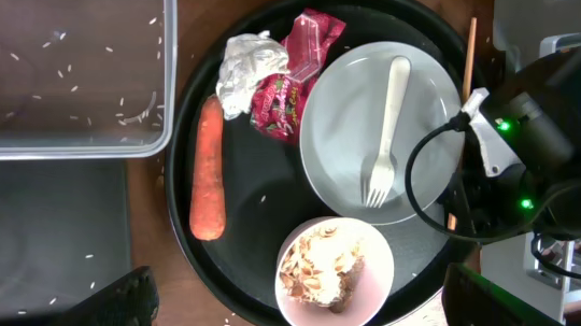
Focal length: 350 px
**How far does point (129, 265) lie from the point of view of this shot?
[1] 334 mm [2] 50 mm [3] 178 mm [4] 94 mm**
1

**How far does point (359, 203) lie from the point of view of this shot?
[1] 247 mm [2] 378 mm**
2

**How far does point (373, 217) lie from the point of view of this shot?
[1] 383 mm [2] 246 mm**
1

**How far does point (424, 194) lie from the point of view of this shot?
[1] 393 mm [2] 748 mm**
1

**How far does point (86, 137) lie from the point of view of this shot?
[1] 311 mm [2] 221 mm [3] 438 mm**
1

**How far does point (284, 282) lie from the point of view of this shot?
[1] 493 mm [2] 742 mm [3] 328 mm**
3

